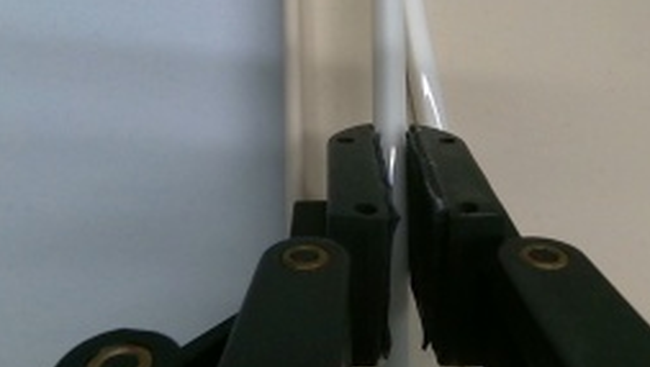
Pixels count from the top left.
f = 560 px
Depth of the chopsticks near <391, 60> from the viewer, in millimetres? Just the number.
114
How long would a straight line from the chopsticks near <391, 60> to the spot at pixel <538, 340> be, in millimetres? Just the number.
69
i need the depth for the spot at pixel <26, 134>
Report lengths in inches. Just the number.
4.3
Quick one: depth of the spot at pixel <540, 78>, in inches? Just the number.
5.5
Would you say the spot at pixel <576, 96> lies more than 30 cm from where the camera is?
No
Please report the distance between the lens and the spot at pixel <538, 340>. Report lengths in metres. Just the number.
0.061
